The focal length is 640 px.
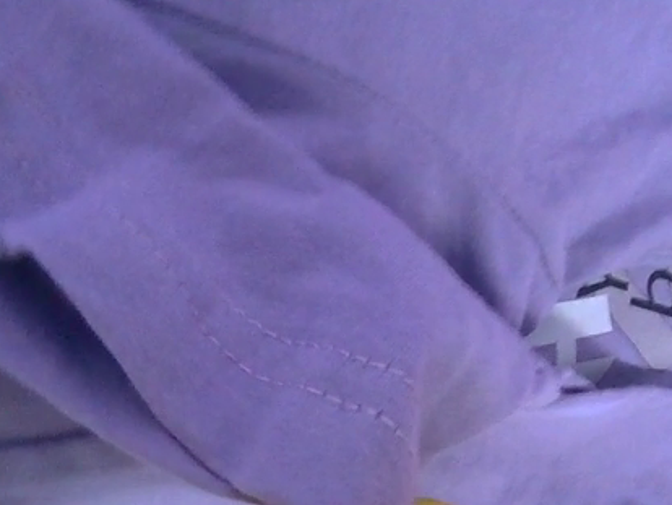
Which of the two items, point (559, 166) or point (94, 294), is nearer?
point (94, 294)

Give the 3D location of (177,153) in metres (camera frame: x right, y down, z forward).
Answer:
(-0.025, -0.016, 0.104)

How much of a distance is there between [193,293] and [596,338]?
0.404 feet

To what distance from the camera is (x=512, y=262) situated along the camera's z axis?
0.151 m

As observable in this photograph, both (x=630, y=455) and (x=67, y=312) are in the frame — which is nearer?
(x=67, y=312)

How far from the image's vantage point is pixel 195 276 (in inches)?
3.74

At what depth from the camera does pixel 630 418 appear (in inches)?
6.97

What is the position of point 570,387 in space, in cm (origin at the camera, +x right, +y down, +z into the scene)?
(6.2, 3.5, 16.3)

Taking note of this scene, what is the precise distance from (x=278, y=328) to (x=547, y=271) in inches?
3.54

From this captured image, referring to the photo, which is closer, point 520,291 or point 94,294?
point 94,294

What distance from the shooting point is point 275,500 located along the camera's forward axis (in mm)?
78

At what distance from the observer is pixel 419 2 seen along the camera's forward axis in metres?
0.135

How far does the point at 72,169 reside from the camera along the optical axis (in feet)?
0.319

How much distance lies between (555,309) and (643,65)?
0.221 feet

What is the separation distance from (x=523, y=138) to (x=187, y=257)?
3.60 inches

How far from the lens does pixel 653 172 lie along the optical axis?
170 millimetres

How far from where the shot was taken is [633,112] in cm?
16.5

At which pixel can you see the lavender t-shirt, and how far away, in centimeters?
[336,145], 13.1 centimeters
